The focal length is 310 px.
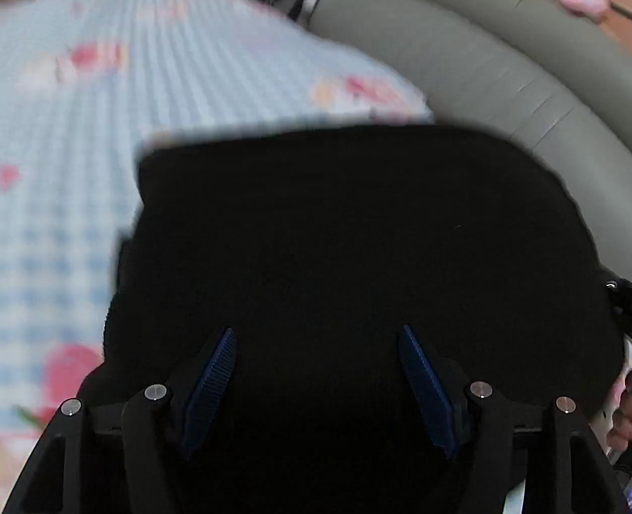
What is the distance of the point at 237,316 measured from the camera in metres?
0.136

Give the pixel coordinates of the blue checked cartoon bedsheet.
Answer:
(19, 157)

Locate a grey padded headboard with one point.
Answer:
(525, 66)

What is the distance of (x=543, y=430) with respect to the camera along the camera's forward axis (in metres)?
0.061

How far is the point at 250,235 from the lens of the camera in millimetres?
163

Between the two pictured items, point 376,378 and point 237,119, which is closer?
point 376,378

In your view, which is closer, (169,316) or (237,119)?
(169,316)

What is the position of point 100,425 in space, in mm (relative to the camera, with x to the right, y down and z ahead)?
(-62, 49, 64)

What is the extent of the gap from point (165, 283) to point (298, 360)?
76 mm

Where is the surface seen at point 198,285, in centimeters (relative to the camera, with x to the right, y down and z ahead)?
(-5.7, 1.4, 14.4)

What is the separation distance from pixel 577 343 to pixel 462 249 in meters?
0.100

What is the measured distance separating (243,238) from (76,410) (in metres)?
0.118

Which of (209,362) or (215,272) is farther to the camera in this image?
(215,272)

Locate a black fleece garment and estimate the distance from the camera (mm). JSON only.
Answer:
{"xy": [348, 243], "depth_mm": 165}

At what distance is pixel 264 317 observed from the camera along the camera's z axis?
138 mm

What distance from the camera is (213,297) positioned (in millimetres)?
141

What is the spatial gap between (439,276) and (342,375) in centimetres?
7.4

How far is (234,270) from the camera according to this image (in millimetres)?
150

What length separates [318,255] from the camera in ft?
0.522

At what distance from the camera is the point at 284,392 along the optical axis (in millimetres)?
119
